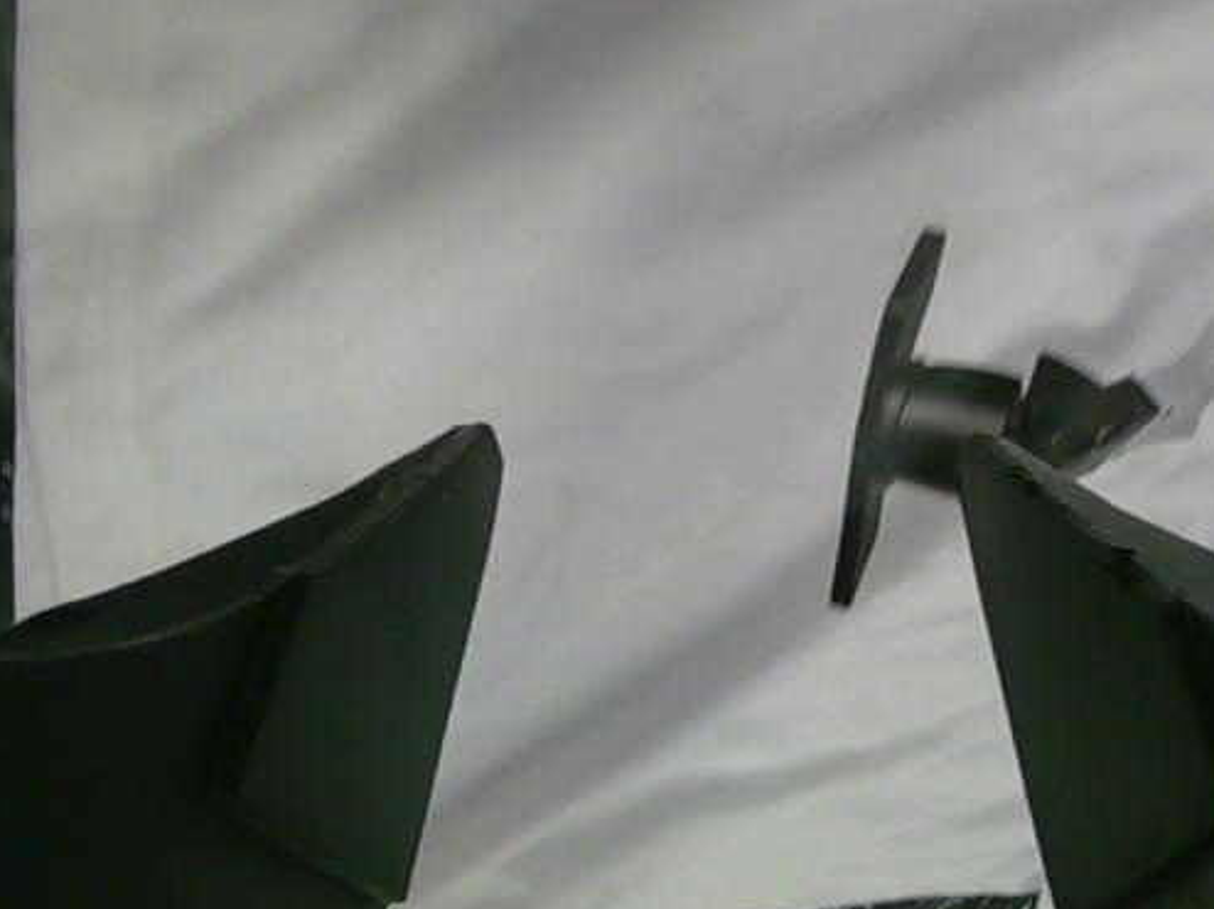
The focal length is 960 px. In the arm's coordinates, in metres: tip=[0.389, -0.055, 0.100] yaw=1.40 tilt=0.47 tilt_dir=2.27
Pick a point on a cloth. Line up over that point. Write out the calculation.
Cloth: at (532, 87)
Spot straight below the gripper: (615, 241)
Gap right in the image ~ -0.016 m
Gap up in the image ~ 0.038 m
Image right, in the arm's axes = (cos(yaw), sin(yaw)) = (cos(1.40), sin(1.40)) = (0.170, 0.985)
Image up, in the arm's axes = (-sin(yaw), cos(yaw)) = (-0.985, 0.170)
Move = gap right * image right + gap up * image up = -0.016 * (0.170, 0.985) + 0.038 * (-0.985, 0.170) = (-0.040, -0.009) m
Goal = tip + move = (0.389, -0.055) + (-0.040, -0.009) = (0.349, -0.064) m
Length of the move = sqrt((-0.040)**2 + (-0.009)**2) = 0.041 m
Lined up already (within 0.02 m)? 0.041 >= 0.02, so no
